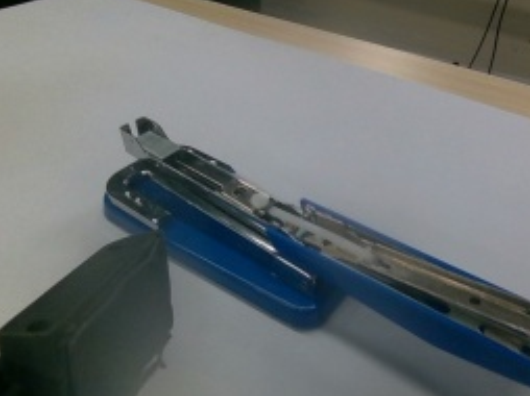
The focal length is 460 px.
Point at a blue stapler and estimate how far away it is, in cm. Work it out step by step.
Pixel: (293, 257)
Edge pixels: (306, 327), (355, 224)
Size in the image = √((355 − 306)² + (327 − 224)²) = 114 px
Physical size ≈ 4.5 cm
Distance from the camera = focal length × physical size ÷ size in the image = 460 × 4.5 ÷ 114 = 18.2 cm
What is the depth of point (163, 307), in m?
0.09
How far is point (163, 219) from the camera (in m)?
0.21
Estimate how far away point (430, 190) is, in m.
0.25
